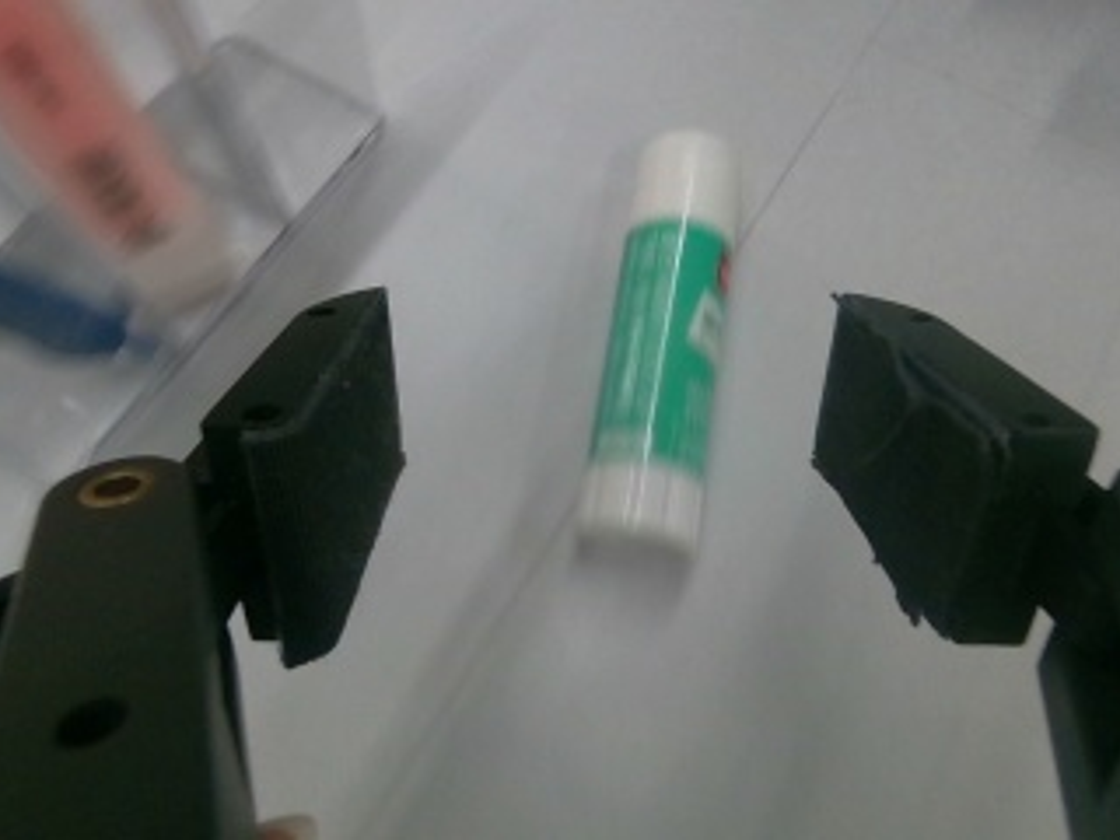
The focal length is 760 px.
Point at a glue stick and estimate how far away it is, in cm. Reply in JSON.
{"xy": [659, 334], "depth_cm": 15.8}
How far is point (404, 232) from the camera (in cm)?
19.3
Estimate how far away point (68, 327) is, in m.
0.152
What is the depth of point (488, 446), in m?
0.174
